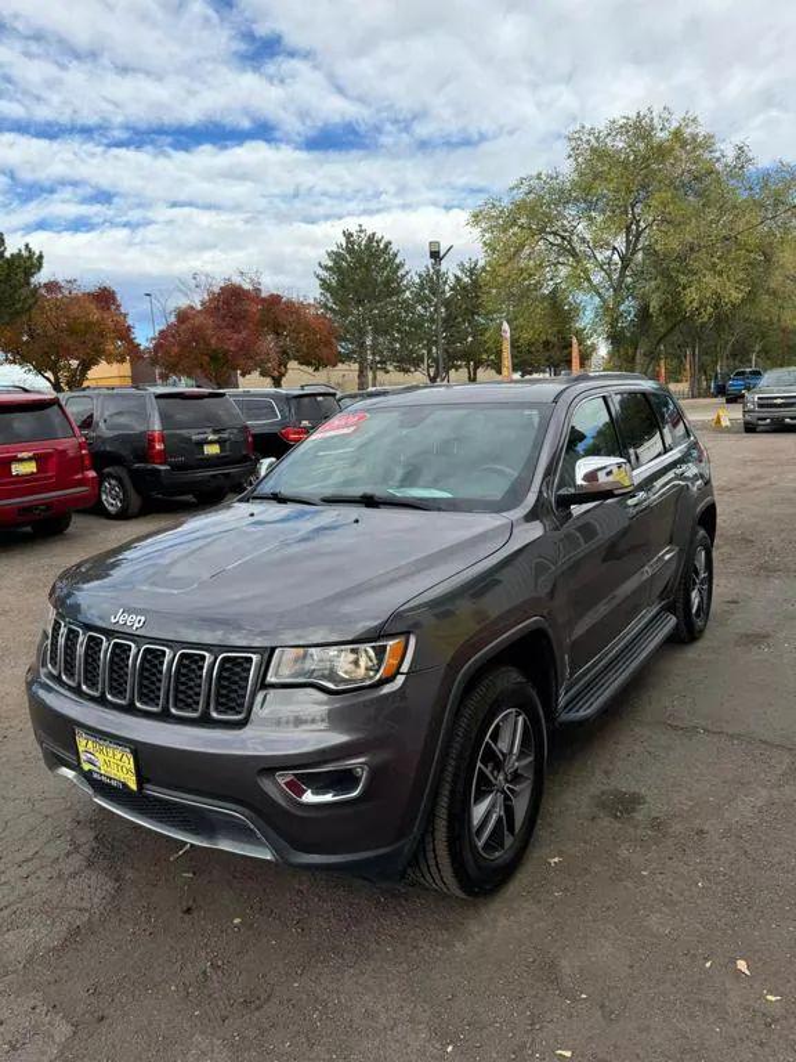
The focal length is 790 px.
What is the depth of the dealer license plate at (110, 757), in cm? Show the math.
Opposite edges: (76, 730), (135, 792)
Physical span ≈ 27.0 cm
Span in pixels = √((135 − 76)² + (792 − 730)²) = 86 px
Depth = focal length × physical span / span in pixels = 790 × 27.0 / 86 = 248.0 cm
